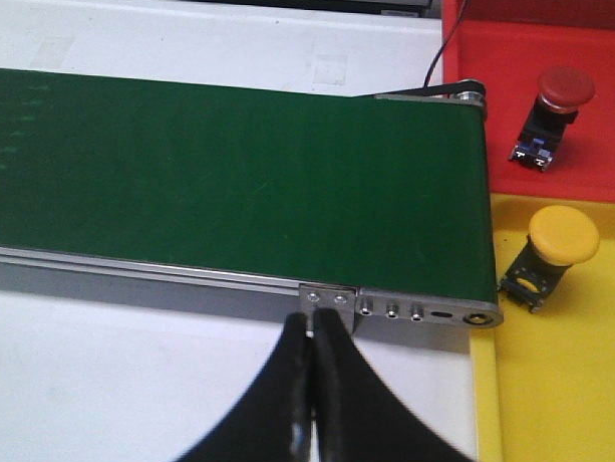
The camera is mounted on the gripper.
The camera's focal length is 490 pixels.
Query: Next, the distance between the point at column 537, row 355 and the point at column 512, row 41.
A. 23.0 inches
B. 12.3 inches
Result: B. 12.3 inches
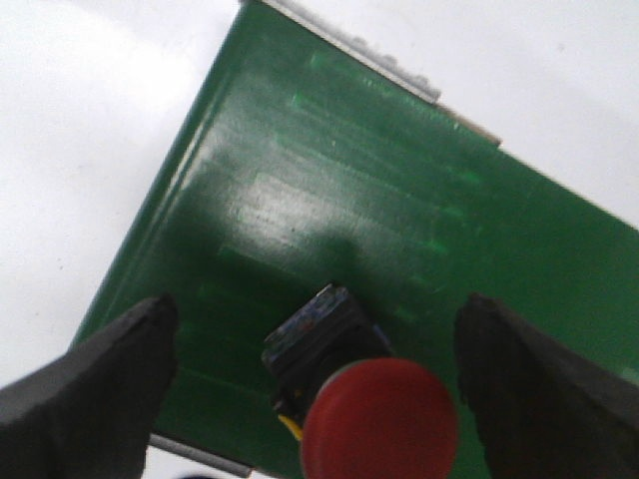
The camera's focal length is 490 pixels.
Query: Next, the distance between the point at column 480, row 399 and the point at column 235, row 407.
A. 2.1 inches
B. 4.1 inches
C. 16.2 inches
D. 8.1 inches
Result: B. 4.1 inches
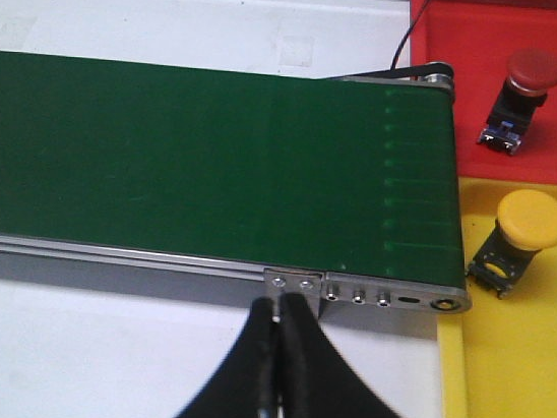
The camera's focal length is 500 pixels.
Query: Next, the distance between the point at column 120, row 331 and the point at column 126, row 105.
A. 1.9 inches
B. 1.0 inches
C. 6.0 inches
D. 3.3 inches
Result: C. 6.0 inches
